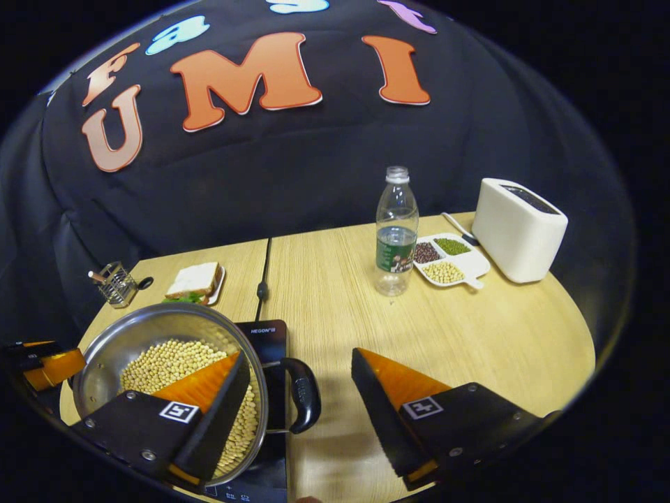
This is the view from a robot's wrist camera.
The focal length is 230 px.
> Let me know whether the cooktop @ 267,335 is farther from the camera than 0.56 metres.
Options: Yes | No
No
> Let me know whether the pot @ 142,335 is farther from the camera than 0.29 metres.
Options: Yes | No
No
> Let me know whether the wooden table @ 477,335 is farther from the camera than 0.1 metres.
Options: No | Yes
Yes
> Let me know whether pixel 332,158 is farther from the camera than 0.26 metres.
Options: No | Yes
Yes
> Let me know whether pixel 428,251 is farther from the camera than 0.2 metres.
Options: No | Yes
Yes
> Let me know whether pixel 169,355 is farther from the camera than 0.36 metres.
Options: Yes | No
No
